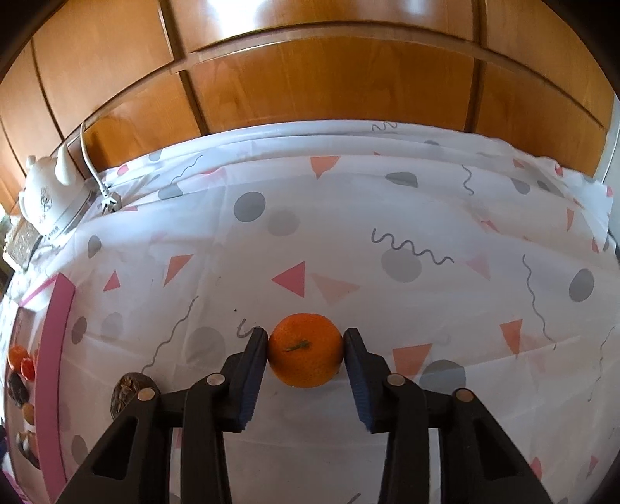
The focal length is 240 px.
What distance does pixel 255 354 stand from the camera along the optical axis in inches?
3.65

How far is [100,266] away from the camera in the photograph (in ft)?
0.632

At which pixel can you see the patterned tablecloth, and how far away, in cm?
[407, 217], 17.5 cm

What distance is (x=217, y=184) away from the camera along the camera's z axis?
205mm

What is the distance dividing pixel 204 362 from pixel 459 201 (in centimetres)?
22.8

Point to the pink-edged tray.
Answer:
[54, 372]

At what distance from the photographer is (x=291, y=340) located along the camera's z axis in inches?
4.10

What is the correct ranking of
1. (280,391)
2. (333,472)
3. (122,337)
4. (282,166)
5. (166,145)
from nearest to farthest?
(333,472)
(280,391)
(122,337)
(282,166)
(166,145)

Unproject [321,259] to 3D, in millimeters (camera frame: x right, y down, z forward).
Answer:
(12, -8, 169)

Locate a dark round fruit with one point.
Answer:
[126,392]

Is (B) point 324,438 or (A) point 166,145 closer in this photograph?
(B) point 324,438

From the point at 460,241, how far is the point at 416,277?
52mm

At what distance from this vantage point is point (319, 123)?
0.837 feet

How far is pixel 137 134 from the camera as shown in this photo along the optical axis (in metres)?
0.276

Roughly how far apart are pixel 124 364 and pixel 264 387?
11.4 centimetres

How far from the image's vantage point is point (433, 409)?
0.206ft

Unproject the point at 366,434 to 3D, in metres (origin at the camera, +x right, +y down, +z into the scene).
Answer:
(0.032, 0.084, 0.099)

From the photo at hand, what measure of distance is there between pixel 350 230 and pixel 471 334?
0.382ft

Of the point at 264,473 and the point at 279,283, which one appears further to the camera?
the point at 279,283

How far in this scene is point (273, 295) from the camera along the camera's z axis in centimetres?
15.7
